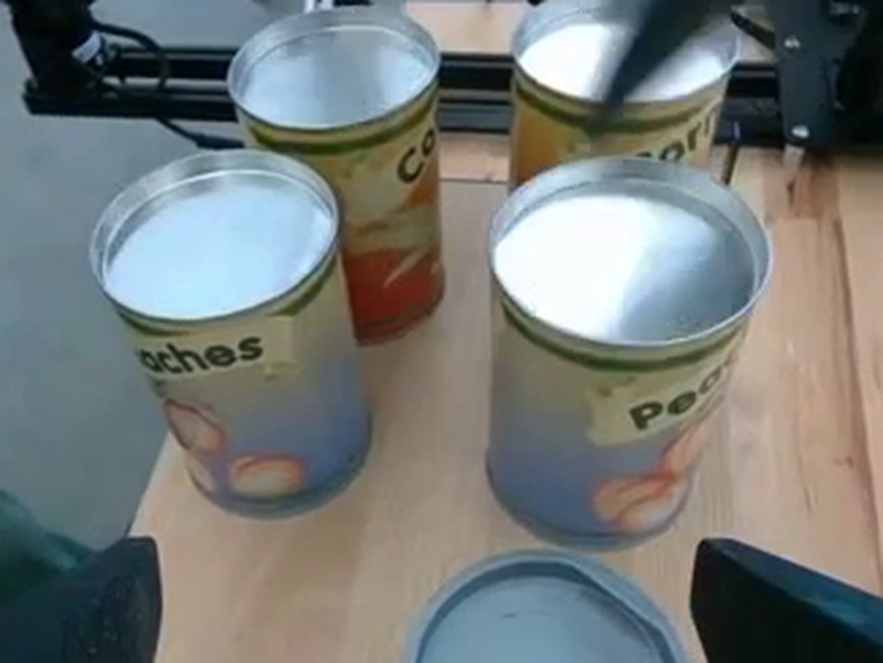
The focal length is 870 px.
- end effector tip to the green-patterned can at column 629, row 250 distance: 13.6 cm.
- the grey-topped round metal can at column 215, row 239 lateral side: Left.
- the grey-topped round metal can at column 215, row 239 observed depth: 24.1 cm.
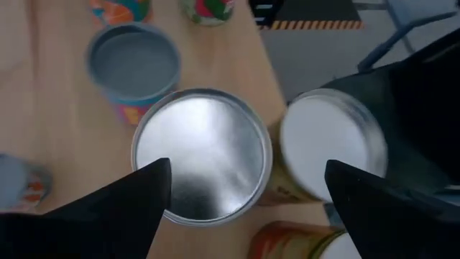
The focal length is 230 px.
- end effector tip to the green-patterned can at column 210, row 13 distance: 18.9 cm.
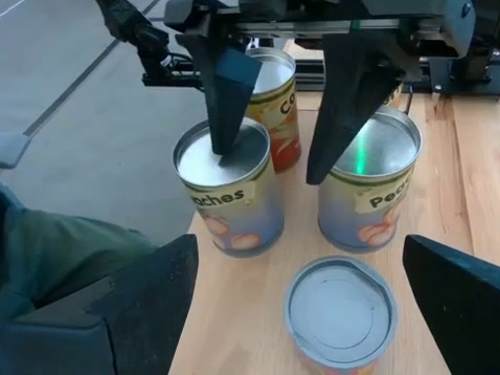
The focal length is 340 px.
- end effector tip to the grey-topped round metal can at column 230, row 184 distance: 12.2 cm.
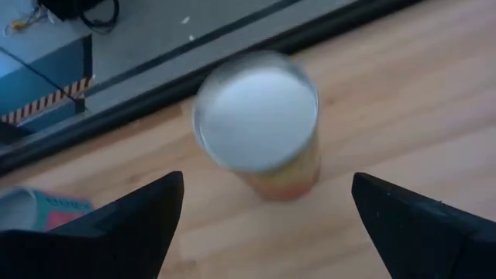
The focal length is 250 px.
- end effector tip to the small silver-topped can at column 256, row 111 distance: 3.8 cm.
